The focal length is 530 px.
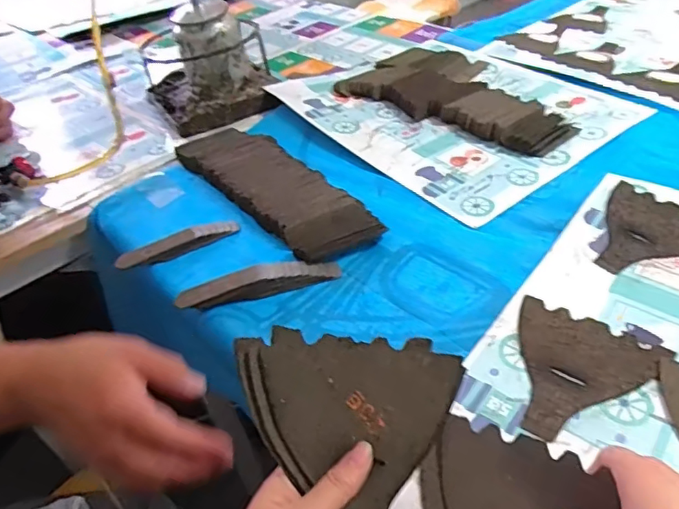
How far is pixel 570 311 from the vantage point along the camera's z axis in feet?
1.521

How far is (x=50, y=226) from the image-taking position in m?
0.713

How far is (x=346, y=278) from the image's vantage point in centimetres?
56.0

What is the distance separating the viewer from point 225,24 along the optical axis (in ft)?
2.684

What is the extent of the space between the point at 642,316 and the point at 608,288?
0.039 metres

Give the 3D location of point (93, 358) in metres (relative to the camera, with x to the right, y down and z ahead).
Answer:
(-0.174, 0.074, 0.393)

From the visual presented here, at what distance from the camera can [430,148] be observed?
0.730 m

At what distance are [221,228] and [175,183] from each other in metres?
0.136

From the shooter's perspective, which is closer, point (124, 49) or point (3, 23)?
point (124, 49)

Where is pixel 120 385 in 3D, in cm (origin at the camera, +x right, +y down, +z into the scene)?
(-15.2, 9.1, 38.2)

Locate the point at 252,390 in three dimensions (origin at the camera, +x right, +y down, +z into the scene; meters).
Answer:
(-0.051, 0.080, 0.319)

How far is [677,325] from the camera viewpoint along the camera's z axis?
437mm

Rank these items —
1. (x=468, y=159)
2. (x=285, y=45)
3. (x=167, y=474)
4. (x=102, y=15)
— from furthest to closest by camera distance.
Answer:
(x=102, y=15), (x=285, y=45), (x=468, y=159), (x=167, y=474)

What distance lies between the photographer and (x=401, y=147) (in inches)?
28.87

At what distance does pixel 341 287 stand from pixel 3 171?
1.701 ft

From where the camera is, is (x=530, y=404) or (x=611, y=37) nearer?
(x=530, y=404)

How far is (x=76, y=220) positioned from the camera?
0.725 m

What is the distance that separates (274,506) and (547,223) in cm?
42.3

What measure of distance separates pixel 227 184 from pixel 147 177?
134mm

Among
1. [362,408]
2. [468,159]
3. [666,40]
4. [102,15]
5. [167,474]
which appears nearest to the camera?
[362,408]

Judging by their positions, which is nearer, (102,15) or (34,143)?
(34,143)

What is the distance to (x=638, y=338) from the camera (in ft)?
1.416

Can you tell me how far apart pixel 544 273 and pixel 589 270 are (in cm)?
4.2
